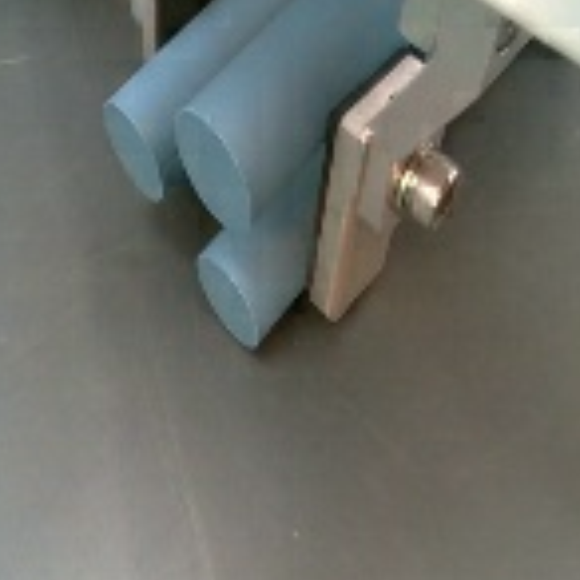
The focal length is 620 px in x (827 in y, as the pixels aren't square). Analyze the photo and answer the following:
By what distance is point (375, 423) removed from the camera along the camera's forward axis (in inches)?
5.30

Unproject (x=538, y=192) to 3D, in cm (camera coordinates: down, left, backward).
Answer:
(-1.8, -6.2, -16.4)

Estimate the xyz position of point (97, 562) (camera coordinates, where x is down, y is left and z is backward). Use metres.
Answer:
(0.041, 0.038, -0.118)

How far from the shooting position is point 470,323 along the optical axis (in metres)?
0.15

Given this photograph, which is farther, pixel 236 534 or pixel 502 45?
pixel 236 534

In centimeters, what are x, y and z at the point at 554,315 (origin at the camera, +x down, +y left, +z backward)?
(0.5, -6.0, -14.8)

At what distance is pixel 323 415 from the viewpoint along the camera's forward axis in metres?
0.14

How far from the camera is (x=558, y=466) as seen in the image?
0.13 m

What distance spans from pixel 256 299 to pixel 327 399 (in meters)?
0.02

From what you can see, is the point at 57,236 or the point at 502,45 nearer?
the point at 502,45

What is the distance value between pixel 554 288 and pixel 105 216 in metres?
0.11

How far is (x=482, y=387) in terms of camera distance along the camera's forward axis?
0.14 meters

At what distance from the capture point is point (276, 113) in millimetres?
112

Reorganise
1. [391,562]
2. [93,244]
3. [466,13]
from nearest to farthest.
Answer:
[466,13]
[391,562]
[93,244]

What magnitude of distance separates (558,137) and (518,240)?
30 mm

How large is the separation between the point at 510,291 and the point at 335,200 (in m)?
0.06

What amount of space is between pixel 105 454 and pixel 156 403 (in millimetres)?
14

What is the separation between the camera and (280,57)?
115 millimetres

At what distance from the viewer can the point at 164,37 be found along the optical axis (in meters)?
0.15

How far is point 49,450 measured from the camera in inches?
5.03

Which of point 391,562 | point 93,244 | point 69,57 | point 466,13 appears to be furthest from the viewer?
point 69,57

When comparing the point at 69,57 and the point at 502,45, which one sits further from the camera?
the point at 69,57
